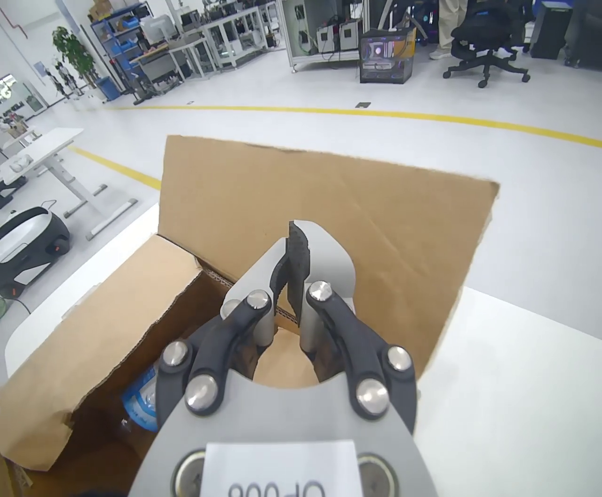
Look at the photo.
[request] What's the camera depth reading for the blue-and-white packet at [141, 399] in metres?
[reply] Looks like 0.26 metres.
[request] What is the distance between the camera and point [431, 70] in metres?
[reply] About 2.09 metres.
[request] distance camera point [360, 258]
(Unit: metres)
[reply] 0.14 metres or so.
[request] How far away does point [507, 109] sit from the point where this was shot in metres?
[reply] Its depth is about 1.47 metres.
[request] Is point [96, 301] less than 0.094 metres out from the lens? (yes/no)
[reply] no
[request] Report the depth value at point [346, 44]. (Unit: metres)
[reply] I'd say 2.41 metres.
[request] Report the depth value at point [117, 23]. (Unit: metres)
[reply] It's about 3.77 metres away.
